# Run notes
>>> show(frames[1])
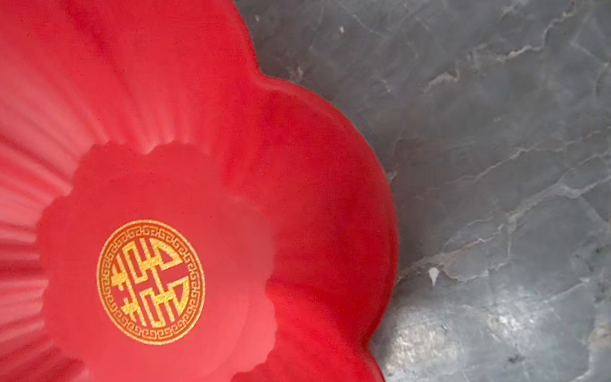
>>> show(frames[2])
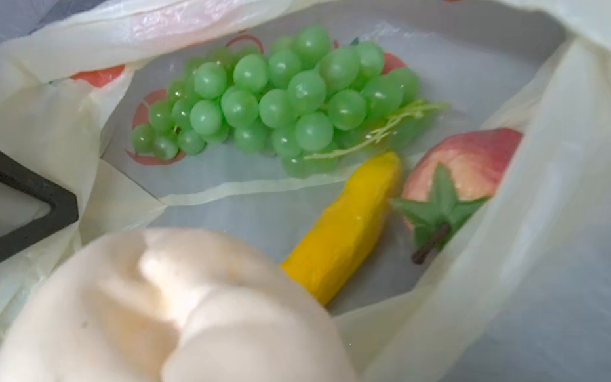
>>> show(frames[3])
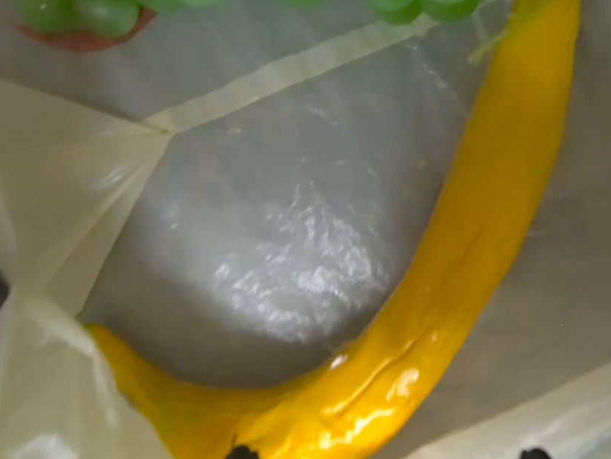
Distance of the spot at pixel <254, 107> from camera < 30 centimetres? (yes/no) Yes.
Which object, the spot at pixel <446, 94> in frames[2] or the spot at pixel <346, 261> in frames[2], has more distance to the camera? I'd go with the spot at pixel <446, 94> in frames[2].
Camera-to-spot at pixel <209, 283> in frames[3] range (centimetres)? 18.0 centimetres.
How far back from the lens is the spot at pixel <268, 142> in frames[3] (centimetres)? Its depth is about 16.7 centimetres.
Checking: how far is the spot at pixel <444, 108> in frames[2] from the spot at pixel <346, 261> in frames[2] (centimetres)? My estimate is 10.6 centimetres.
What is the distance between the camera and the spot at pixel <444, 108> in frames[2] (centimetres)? Depth: 26.9 centimetres.
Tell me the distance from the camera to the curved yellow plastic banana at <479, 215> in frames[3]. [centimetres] It's about 13.9 centimetres away.
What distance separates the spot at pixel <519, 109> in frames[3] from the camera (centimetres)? It's roughly 13.5 centimetres from the lens.
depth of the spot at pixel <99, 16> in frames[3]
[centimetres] The depth is 16.3 centimetres.
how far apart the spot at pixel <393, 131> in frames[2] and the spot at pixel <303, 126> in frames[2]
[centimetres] It's about 5.0 centimetres.
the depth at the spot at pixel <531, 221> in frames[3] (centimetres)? The depth is 14.2 centimetres.
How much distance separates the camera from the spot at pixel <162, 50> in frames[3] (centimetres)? Its depth is about 17.0 centimetres.
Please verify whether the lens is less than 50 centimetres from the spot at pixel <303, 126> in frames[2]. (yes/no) Yes.
